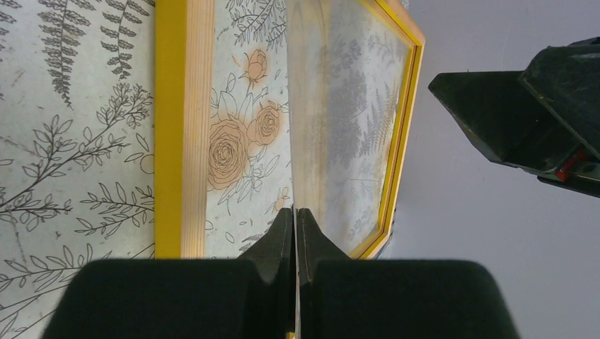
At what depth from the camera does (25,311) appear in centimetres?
10.8

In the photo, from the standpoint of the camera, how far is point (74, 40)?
0.103 meters

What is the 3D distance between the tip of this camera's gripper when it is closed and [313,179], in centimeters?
14.1

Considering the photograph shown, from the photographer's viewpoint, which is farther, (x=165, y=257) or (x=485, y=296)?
(x=165, y=257)

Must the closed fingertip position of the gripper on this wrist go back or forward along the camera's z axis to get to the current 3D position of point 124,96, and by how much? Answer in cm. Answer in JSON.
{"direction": "back", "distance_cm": 2.8}

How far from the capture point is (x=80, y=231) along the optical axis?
0.118 m

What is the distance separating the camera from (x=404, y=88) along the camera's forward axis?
466mm

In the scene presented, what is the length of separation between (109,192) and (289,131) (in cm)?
13.3

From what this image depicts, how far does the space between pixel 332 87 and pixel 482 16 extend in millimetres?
321

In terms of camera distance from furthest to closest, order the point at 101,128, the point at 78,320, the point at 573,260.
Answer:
the point at 573,260 > the point at 101,128 > the point at 78,320

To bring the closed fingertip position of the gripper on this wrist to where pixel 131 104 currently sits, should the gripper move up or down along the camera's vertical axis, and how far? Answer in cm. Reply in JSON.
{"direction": "up", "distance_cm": 4.7}

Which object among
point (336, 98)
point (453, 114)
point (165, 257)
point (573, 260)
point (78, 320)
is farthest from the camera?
point (573, 260)

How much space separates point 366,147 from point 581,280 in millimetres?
458

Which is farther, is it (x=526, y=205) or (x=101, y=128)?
(x=526, y=205)

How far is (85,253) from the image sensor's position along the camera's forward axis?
4.77 inches

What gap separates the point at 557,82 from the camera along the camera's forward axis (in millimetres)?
117

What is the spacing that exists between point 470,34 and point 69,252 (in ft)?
1.770

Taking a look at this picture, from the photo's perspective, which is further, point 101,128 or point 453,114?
point 453,114

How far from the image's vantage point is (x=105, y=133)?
118 millimetres

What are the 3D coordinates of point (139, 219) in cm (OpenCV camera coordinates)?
(-7.4, 2.2, 13.9)

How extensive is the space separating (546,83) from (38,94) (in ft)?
0.600

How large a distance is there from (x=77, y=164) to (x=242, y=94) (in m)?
0.093

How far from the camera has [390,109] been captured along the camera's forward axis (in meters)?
0.448

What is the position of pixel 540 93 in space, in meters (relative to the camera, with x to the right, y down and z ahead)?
(0.096, -0.032, 0.121)

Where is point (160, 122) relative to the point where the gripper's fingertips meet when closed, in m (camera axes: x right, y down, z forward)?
(-0.059, -0.041, -0.016)

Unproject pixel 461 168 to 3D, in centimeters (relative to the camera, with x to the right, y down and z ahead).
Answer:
(28.6, -0.8, 54.0)

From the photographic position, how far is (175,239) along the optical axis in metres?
0.144
